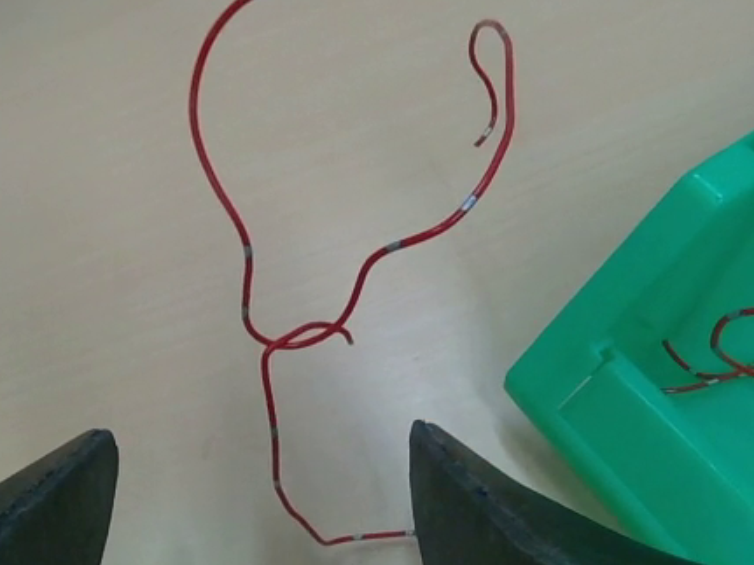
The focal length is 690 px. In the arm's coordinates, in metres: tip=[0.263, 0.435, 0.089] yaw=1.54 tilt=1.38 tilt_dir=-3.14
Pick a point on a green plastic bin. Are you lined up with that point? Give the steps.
Green plastic bin: pixel (723, 474)
Spot straight below the gripper: (304, 517)
Offset right in the image ≈ 0.095 m
Offset up in the image ≈ -0.010 m (measured parallel to the ground, though from here the point appears above the landing spot)
Image right, in the arm's axes = (cos(yaw), sin(yaw)) = (cos(1.54), sin(1.54)) = (0.031, 1.000)
Image up, in the arm's axes = (-sin(yaw), cos(yaw)) = (-1.000, 0.031)
Move = offset right * image right + offset up * image up = 0.095 * (0.031, 1.000) + (-0.010) * (-1.000, 0.031) = (0.013, 0.095) m
New position = tip + move = (0.263, 0.435) + (0.013, 0.095) = (0.276, 0.530) m
Length of the move = sqrt(0.013^2 + 0.095^2) = 0.096 m
Lined up (within 0.02 m)? 0.096 >= 0.02, so no
